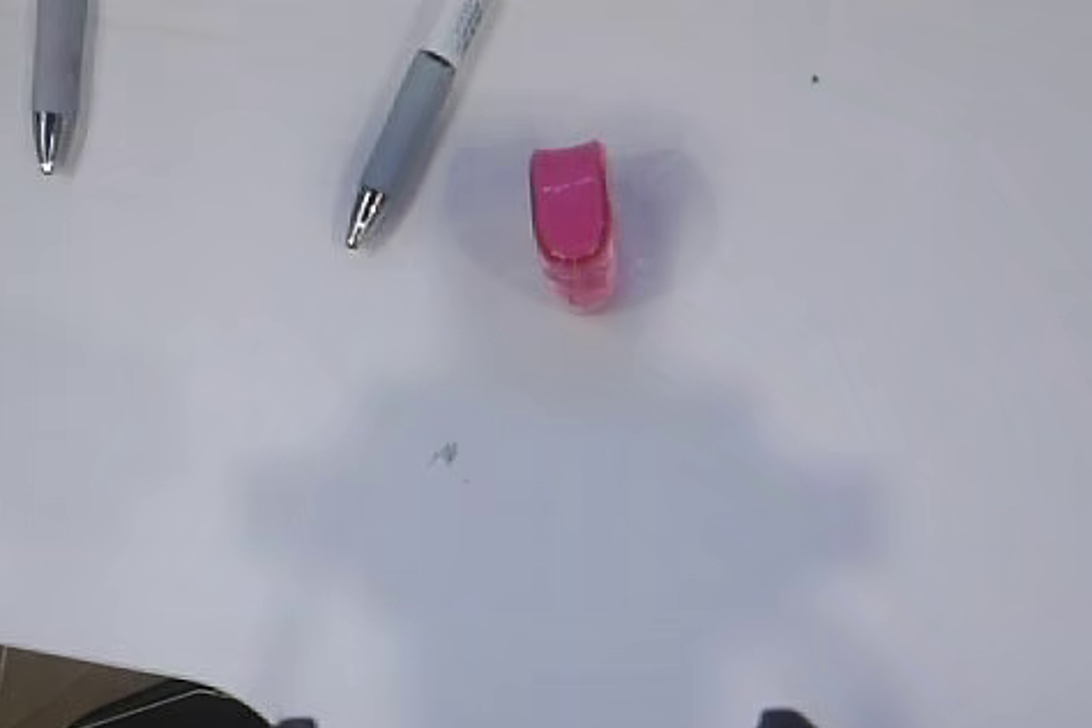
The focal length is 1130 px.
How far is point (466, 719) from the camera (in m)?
0.30
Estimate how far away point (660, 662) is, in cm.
29.4
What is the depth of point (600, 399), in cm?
30.2
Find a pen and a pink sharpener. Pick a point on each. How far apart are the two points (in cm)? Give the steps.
Pen: at (406, 132), depth ≈ 30.6 cm
Pink sharpener: at (570, 178), depth ≈ 27.5 cm
Offset across the image ≈ 4.8 cm
Depth offset = 30.6 - 27.5 = 3.1 cm
Total distance = √(offset across the image² + depth offset²) = √(4.8² + 3.1²) = 5.7 cm
